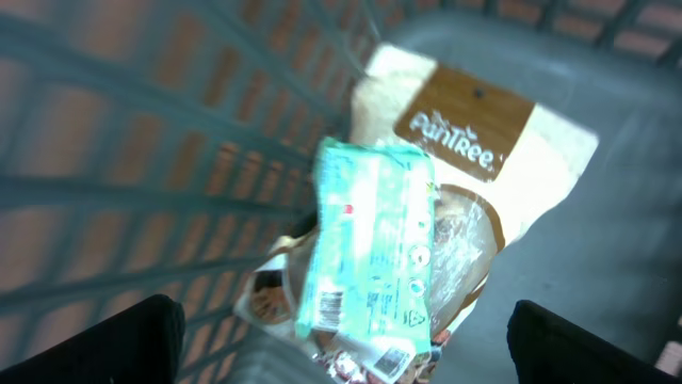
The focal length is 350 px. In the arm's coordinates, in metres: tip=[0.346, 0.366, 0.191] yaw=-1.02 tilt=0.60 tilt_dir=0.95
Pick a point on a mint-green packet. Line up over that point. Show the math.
Mint-green packet: pixel (368, 277)
Going straight down, the gripper lands at: (387, 270)
Gap right in the picture ~ -0.011 m
Gap up in the picture ~ -0.005 m
Picture right, in the arm's axes = (cos(yaw), sin(yaw)) = (cos(-1.02), sin(-1.02)) = (0.523, -0.852)
Picture up, in the arm's axes = (-sin(yaw), cos(yaw)) = (0.852, 0.523)
Move = gap right * picture right + gap up * picture up = -0.011 * (0.523, -0.852) + (-0.005) * (0.852, 0.523) = (-0.010, 0.007) m
New position = tip + move = (0.346, 0.366) + (-0.010, 0.007) = (0.336, 0.373) m
Distance to move = sqrt((-0.010)**2 + 0.007**2) = 0.012 m
Already lined up (within 0.02 m)? 0.012 < 0.02, so yes
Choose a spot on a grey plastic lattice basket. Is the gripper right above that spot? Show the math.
Grey plastic lattice basket: pixel (174, 100)
Going straight down, the gripper lands at: (387, 270)
Gap right in the picture ~ -0.062 m
Gap up in the picture ~ 0.067 m
Picture right, in the arm's axes = (cos(yaw), sin(yaw)) = (cos(-1.02), sin(-1.02)) = (0.523, -0.852)
Picture up, in the arm's axes = (-sin(yaw), cos(yaw)) = (0.852, 0.523)
Move = gap right * picture right + gap up * picture up = -0.062 * (0.523, -0.852) + 0.067 * (0.852, 0.523) = (0.025, 0.088) m
New position = tip + move = (0.346, 0.366) + (0.025, 0.088) = (0.371, 0.454) m
Distance to move = sqrt(0.025**2 + 0.088**2) = 0.091 m
Lined up (within 0.02 m)? 0.091 >= 0.02, so no
